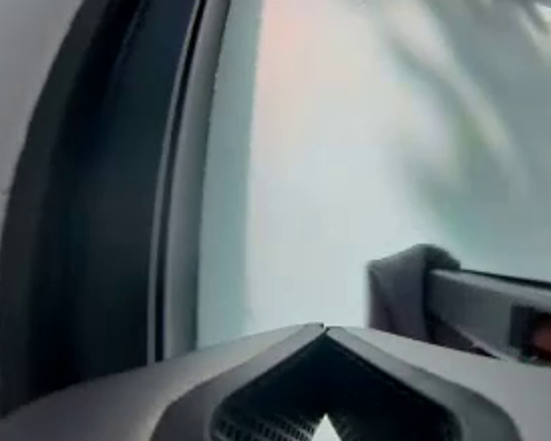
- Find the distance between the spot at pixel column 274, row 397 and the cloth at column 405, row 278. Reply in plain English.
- Somewhere around 0.127 meters.
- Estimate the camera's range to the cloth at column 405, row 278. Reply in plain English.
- Looks like 0.182 meters.
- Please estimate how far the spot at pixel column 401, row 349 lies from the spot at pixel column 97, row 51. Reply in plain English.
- About 0.235 meters, straight-line.
